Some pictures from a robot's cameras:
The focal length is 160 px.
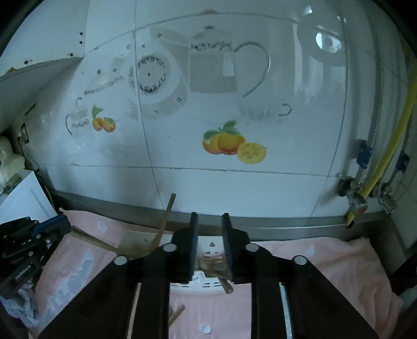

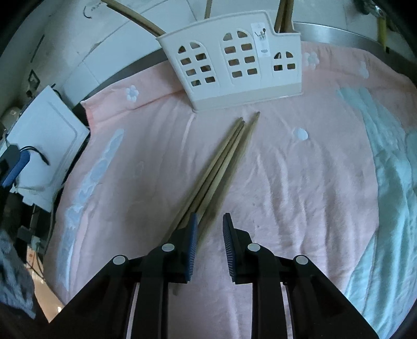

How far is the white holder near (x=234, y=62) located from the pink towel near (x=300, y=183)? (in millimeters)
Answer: 171
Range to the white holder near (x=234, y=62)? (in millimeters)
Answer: 173
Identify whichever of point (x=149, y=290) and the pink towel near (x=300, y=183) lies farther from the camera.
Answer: pink towel near (x=300, y=183)
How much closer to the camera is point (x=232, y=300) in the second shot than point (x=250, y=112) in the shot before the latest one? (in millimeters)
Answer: 105
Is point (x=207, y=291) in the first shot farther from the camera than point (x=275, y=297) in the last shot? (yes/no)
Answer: yes
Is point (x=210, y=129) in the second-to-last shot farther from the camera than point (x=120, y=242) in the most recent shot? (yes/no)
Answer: yes
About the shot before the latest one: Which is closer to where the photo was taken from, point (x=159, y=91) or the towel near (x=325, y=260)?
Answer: point (x=159, y=91)
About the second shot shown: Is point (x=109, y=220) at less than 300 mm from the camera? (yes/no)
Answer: yes
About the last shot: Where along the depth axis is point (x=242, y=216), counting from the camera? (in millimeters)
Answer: 142
